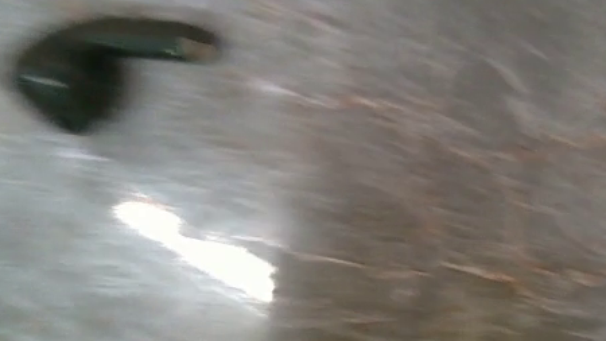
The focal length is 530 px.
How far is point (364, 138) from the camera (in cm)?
8.4
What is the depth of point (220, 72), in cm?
8.5
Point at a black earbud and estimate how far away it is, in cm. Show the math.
Position in the image: (72, 74)
Endpoints: (31, 104), (168, 21)
Size in pixels = sqrt((168 - 31)**2 + (104 - 21)**2) = 160 px
Actual size ~ 2.5 cm
Depth = focal length * actual size / size in pixels = 530 * 2.5 / 160 = 8.3 cm
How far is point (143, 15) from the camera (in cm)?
8.5
